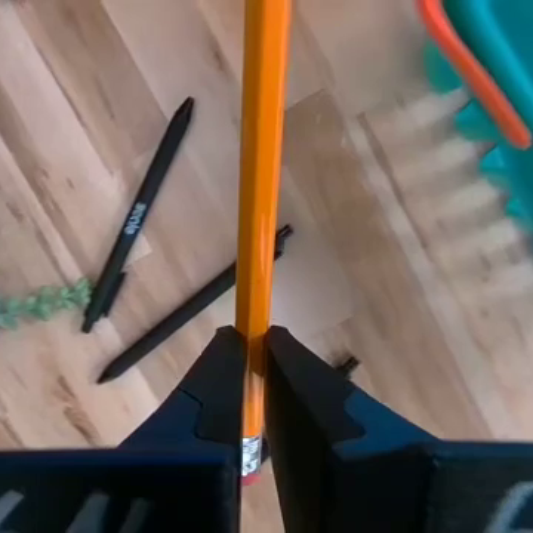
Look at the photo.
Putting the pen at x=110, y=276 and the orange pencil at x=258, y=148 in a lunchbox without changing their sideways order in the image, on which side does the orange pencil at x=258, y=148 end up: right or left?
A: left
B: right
B
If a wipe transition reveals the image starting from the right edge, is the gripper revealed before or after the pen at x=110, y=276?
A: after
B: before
B
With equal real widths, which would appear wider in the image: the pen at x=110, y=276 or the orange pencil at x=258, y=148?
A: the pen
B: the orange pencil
B
